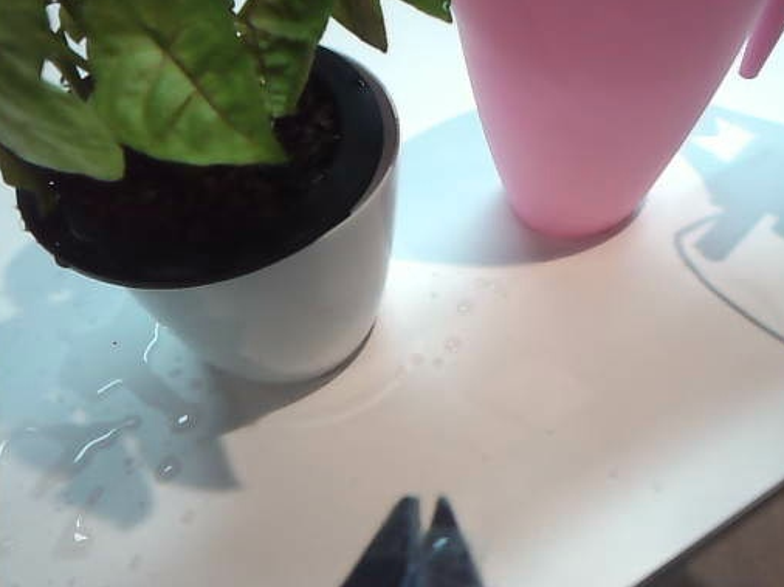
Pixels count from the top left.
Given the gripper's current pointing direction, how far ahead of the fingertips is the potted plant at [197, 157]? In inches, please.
3.3
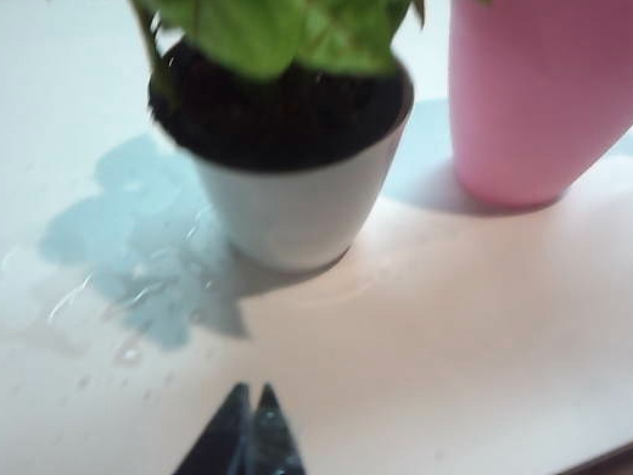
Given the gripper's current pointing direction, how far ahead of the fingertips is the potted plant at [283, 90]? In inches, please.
8.1
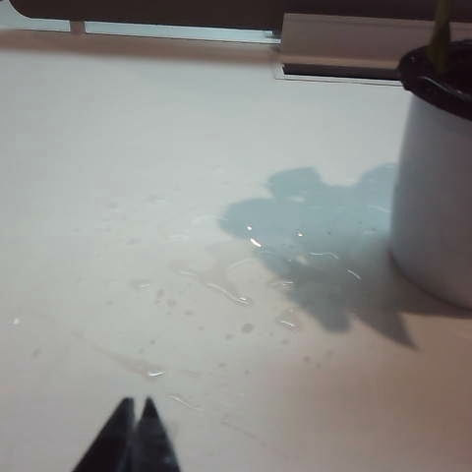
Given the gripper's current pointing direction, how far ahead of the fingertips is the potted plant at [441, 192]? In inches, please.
6.3
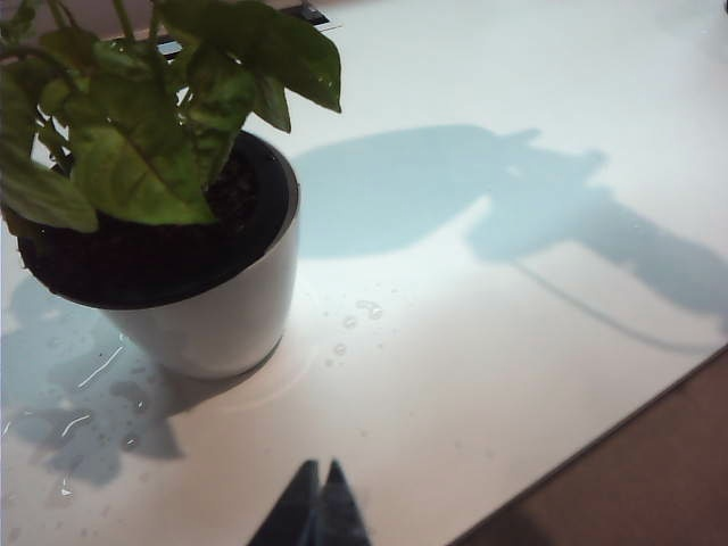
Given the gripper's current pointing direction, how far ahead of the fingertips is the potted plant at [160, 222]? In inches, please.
3.3
